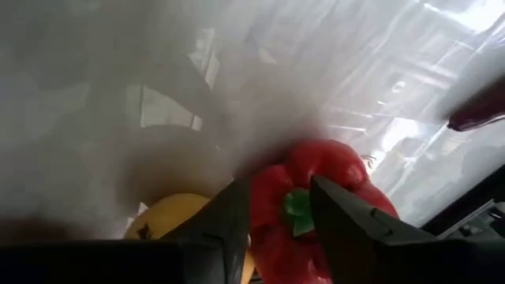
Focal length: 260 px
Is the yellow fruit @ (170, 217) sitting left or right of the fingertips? left
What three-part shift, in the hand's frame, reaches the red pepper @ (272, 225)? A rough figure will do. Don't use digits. left three millimetres, down twenty-two millimetres, forward two millimetres
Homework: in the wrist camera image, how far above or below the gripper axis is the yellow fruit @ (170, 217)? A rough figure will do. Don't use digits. down fourteen millimetres
